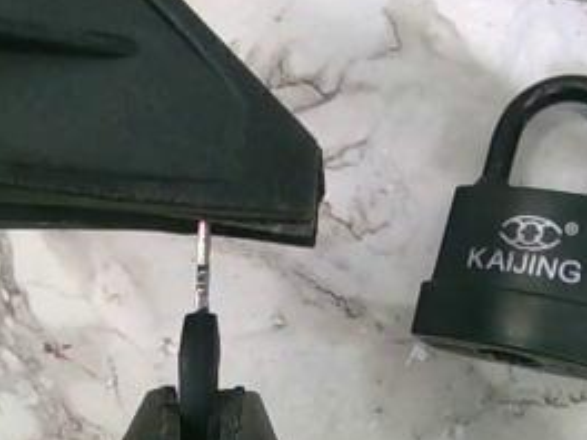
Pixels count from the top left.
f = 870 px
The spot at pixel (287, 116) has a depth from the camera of 137mm.
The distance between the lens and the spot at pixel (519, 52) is 293mm.
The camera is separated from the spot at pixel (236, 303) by 314mm.
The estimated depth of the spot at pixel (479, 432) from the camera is 262mm.
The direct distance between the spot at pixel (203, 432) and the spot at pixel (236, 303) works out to 192mm.
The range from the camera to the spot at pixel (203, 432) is 123mm.
